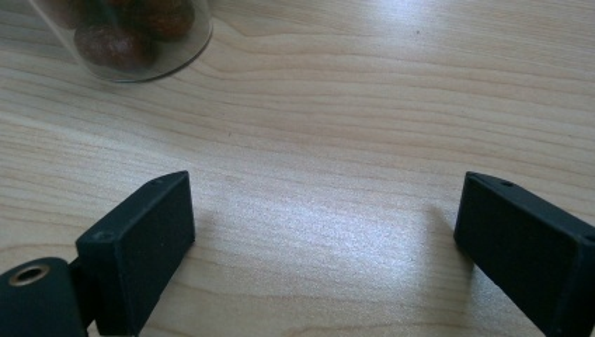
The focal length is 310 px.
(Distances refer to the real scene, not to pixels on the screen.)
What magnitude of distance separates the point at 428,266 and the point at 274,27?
0.093 m

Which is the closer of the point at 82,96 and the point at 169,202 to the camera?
the point at 169,202

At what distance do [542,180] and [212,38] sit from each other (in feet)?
0.360

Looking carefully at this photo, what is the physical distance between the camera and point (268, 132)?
0.287 ft

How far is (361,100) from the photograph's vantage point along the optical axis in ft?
0.305

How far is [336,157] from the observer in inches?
3.28

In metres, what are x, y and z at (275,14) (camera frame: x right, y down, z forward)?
(-0.008, -0.058, 0.114)

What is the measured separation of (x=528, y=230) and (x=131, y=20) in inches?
3.97

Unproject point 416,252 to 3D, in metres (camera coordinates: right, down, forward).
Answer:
(0.027, 0.019, 0.070)

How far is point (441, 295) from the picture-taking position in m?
0.066

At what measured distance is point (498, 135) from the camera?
0.086m

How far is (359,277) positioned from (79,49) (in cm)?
9.8

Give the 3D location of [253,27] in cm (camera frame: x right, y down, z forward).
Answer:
(-1.6, -5.1, 11.1)

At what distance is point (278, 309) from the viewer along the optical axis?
0.065 meters

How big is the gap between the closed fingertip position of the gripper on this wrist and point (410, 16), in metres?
0.071

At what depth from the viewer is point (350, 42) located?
0.106 meters

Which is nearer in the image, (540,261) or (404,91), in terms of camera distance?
(540,261)

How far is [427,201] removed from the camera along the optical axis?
77 millimetres

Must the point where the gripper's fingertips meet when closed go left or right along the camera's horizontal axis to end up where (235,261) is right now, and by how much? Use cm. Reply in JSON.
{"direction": "left", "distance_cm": 2.3}

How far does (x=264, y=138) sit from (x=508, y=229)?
0.198ft

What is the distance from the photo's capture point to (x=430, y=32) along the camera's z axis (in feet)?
0.354

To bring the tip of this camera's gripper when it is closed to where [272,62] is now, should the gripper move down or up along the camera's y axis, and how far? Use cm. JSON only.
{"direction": "up", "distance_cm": 4.2}

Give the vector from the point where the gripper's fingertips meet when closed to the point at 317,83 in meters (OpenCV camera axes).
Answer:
(-0.002, -0.033, -0.016)

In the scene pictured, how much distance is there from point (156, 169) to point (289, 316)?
0.051 meters
